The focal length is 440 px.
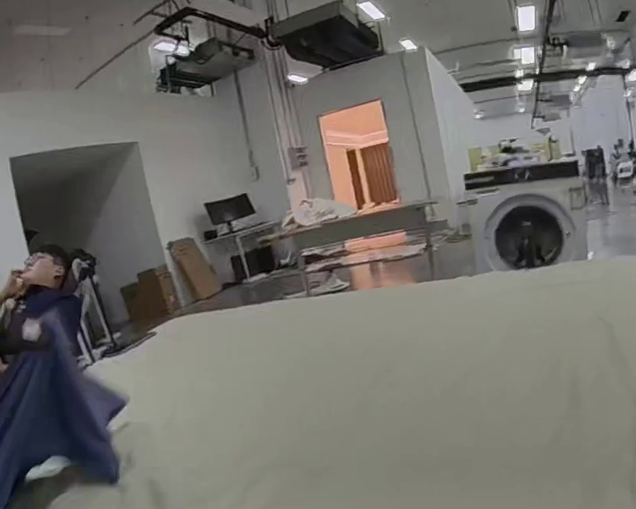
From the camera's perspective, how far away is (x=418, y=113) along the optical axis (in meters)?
6.975

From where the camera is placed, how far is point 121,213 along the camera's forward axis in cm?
617.1

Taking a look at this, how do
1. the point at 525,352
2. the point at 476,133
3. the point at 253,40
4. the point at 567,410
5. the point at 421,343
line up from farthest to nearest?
the point at 476,133
the point at 253,40
the point at 421,343
the point at 525,352
the point at 567,410

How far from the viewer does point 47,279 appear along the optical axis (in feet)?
6.015

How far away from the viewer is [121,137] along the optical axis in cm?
564.7

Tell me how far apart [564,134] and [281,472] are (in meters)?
8.846

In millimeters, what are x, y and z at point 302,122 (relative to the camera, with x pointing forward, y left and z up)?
(7771, 351, 2326)

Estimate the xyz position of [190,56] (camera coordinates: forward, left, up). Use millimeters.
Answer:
(6329, 2010, 3018)

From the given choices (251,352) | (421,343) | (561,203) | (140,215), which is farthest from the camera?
(140,215)

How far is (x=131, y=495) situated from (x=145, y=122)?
6.384m

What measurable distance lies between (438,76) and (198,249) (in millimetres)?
4812

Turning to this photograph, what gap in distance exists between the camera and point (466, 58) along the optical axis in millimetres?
8410

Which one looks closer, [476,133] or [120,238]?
[120,238]

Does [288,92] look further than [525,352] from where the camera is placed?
Yes

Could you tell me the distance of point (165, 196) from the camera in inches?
242.14

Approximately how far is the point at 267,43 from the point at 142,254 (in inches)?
145.07

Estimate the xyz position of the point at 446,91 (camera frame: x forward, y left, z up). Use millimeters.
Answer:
(7599, -2139, 3041)

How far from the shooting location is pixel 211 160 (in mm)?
7009

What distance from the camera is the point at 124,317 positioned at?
6.497 m

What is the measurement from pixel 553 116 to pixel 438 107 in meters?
2.502

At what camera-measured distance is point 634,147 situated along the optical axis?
6774mm

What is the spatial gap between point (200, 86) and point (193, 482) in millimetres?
7701

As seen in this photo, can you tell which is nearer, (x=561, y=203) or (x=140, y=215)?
(x=561, y=203)
